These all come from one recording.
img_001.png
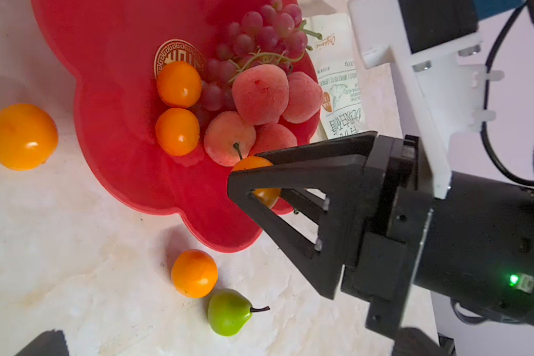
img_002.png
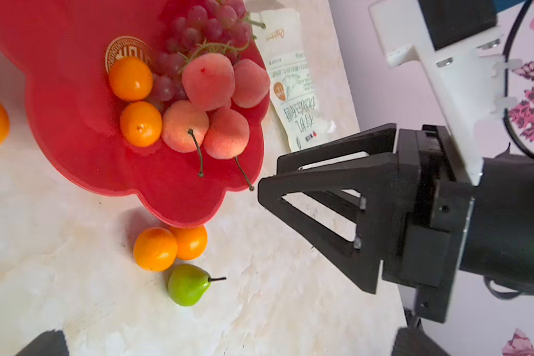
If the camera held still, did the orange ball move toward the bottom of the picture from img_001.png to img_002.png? yes
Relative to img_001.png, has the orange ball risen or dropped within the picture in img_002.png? dropped
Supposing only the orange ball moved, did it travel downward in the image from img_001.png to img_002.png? yes
